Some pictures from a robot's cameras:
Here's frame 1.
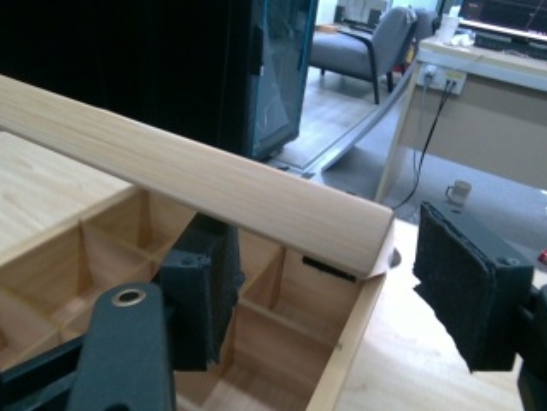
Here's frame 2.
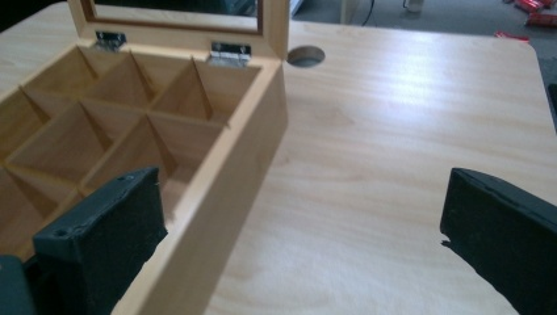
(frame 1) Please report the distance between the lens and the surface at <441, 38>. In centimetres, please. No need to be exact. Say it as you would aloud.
one hundred forty-four centimetres

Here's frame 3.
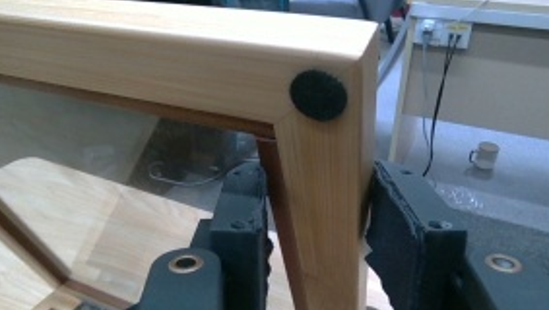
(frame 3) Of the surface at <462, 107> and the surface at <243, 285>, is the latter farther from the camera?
nope

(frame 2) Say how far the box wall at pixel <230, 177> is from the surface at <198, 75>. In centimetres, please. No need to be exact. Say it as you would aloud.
twelve centimetres

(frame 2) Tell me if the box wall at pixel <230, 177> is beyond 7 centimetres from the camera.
yep

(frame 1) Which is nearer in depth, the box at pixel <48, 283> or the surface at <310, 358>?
the surface at <310, 358>

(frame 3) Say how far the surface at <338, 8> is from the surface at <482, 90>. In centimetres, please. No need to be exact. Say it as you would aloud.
one hundred eighty-eight centimetres

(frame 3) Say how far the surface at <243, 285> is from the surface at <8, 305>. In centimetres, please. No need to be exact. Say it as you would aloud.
forty-one centimetres

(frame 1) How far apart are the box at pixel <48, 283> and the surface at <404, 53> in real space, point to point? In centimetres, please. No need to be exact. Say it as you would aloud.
three hundred fifty-three centimetres

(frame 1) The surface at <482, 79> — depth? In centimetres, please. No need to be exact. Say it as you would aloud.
one hundred thirty centimetres

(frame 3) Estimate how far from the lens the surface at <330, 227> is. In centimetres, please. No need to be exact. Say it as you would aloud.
ten centimetres

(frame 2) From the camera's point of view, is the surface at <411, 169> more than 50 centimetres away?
nope

